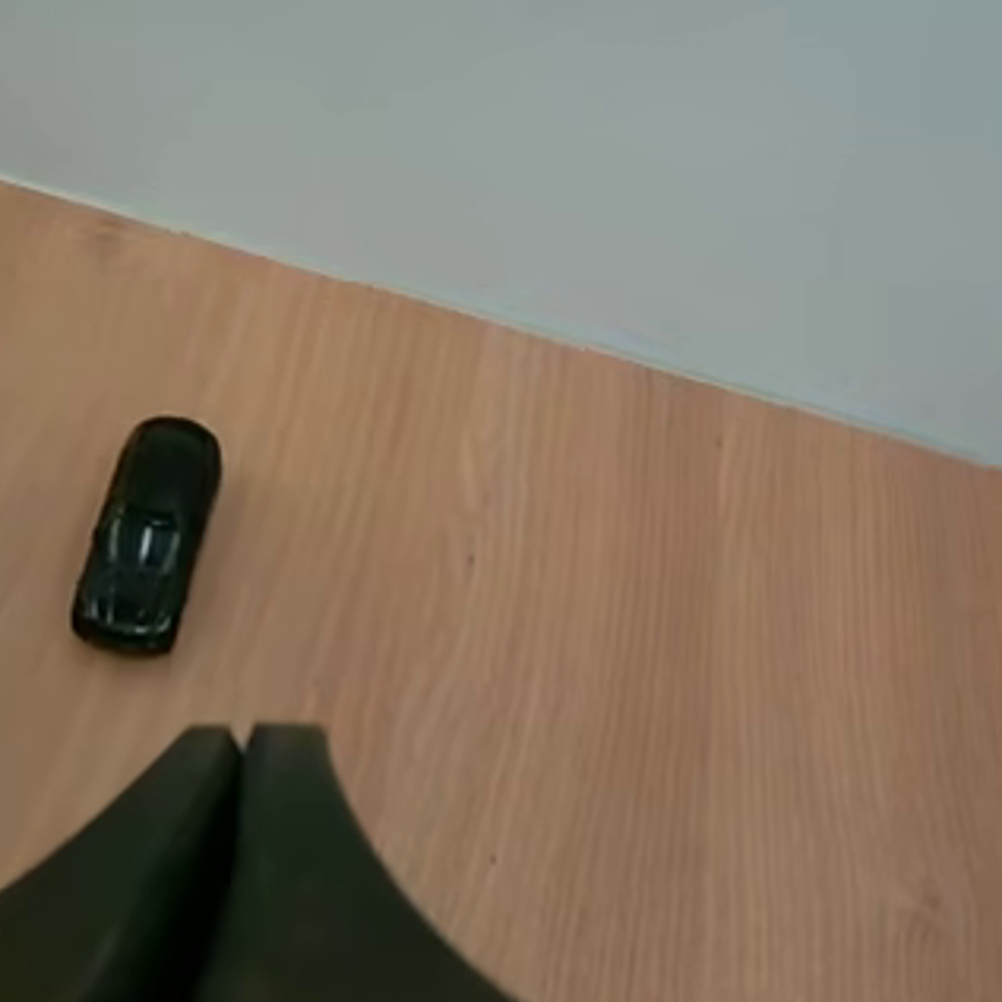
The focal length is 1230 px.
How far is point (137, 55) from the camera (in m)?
0.37
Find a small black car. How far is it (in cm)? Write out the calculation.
Position in the image: (140, 557)
Edge pixels: (116, 651), (181, 419)
Size in the image = sqrt((181 - 116)^2 + (651 - 419)^2) = 241 px
Actual size: about 6.6 cm
Distance = focal length * actual size / size in the image = 1230 * 6.6 / 241 = 33.7 cm
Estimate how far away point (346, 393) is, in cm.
38.1
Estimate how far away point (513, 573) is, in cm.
35.2
